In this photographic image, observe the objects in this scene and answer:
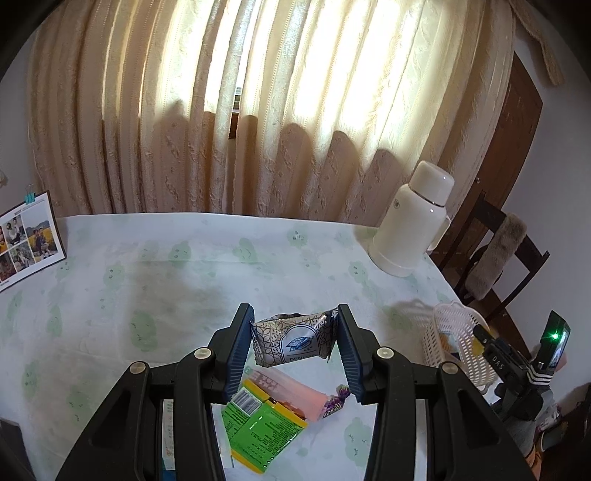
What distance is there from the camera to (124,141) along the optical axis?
1.901 feet

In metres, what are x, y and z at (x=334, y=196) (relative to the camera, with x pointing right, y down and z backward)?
(0.188, -0.254, -1.032)

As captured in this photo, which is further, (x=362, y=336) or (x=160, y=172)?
(x=160, y=172)

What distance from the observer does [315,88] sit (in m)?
0.671

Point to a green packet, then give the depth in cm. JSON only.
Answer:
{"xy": [259, 429], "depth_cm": 18.6}

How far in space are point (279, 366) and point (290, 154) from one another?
2.652 ft

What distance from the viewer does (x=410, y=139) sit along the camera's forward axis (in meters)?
0.871

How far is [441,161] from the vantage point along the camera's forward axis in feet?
3.283

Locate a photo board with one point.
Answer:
(26, 241)

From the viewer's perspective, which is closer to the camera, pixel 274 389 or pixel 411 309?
pixel 274 389

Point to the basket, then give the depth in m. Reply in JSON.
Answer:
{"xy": [454, 329], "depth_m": 0.346}

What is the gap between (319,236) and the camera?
0.506m

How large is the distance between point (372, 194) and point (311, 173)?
15.30 inches

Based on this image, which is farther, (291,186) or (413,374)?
(291,186)

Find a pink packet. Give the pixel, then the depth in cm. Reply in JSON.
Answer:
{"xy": [292, 396], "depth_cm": 23.5}

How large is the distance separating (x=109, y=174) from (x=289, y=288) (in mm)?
863

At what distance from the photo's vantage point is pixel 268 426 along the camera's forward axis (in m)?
0.190

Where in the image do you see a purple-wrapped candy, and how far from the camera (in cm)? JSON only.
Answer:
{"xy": [338, 398], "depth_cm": 25.1}

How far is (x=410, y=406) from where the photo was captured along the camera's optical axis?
47 millimetres

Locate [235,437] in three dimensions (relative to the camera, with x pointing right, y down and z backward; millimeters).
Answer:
(-64, 202, -179)

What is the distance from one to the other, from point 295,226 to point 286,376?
31.3 centimetres

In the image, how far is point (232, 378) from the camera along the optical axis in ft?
0.232

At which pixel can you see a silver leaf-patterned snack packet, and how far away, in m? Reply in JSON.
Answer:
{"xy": [296, 342], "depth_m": 0.106}
